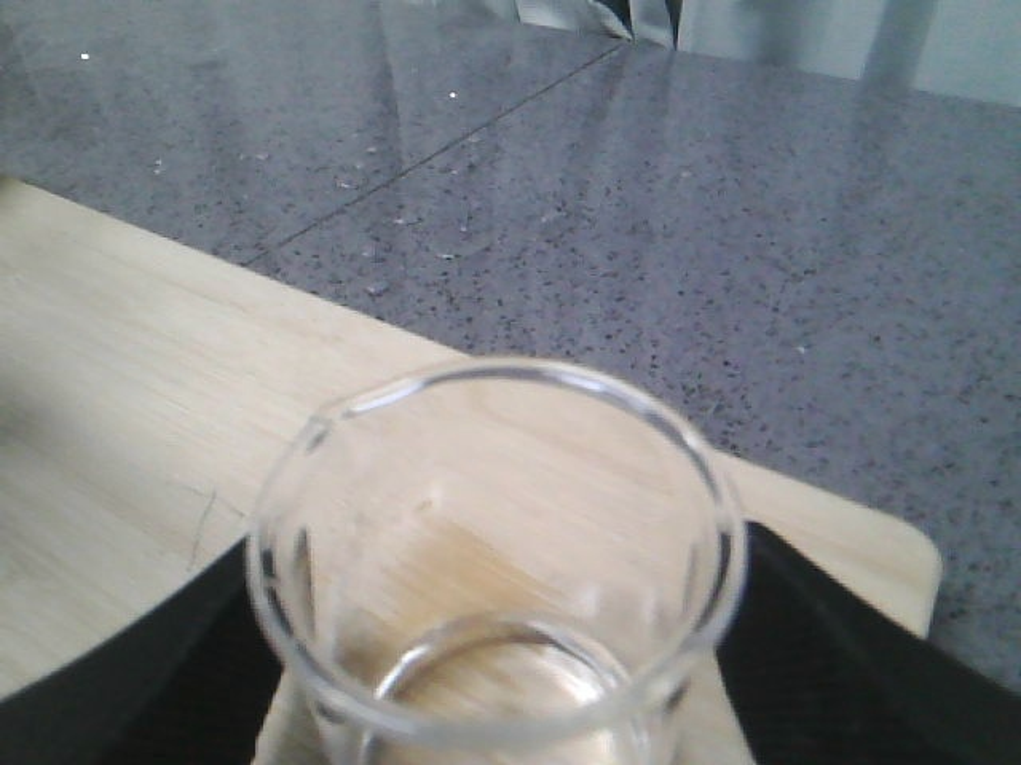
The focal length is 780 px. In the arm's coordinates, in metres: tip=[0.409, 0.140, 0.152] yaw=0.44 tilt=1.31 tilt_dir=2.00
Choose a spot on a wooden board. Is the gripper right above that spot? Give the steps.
Wooden board: pixel (142, 365)
Going straight down, the gripper lands at: (518, 661)
Offset right in the image ~ -0.089 m
Offset up in the image ~ 0.082 m
Image right, in the arm's axes = (cos(yaw), sin(yaw)) = (cos(0.44), sin(0.44)) = (0.905, 0.426)
Image up, in the arm's axes = (-sin(yaw), cos(yaw)) = (-0.426, 0.905)
Move = offset right * image right + offset up * image up = -0.089 * (0.905, 0.426) + 0.082 * (-0.426, 0.905) = (-0.115, 0.036) m
Goal = tip + move = (0.409, 0.140) + (-0.115, 0.036) = (0.294, 0.176) m
Distance to move = sqrt((-0.115)**2 + 0.036**2) = 0.121 m
Lined up (within 0.02 m)? 0.121 >= 0.02, so no
